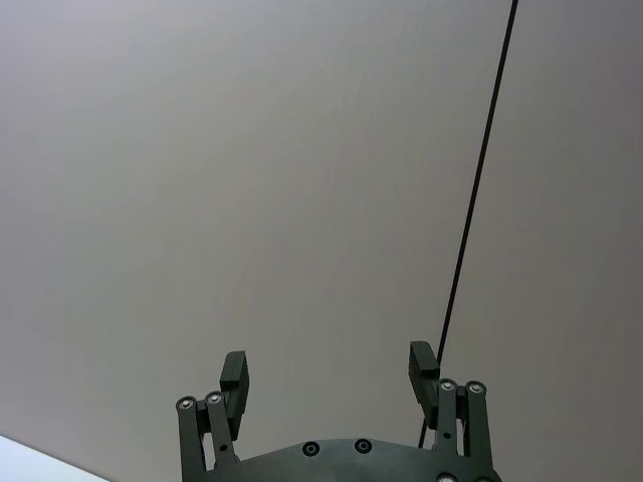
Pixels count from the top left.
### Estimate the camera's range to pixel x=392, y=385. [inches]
14.6 in

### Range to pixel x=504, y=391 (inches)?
13.4 in

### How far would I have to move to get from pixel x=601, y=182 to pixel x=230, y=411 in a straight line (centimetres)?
31.3 cm

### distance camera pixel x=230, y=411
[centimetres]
13.4 cm

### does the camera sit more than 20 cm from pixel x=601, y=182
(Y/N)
Y

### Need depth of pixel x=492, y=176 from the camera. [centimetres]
32.2 cm

